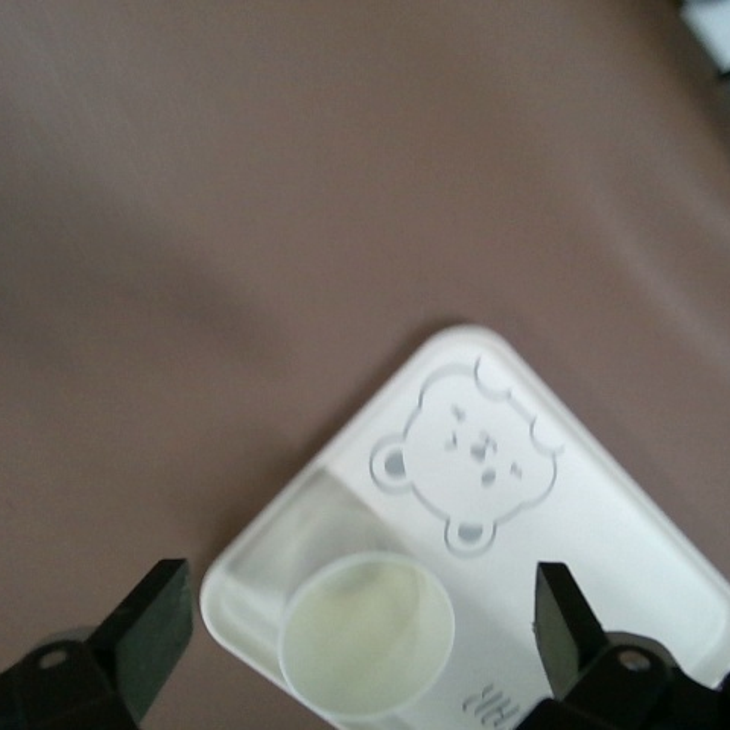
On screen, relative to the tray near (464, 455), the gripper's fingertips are lower.
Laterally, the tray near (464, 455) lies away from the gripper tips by 5 centimeters to the right.
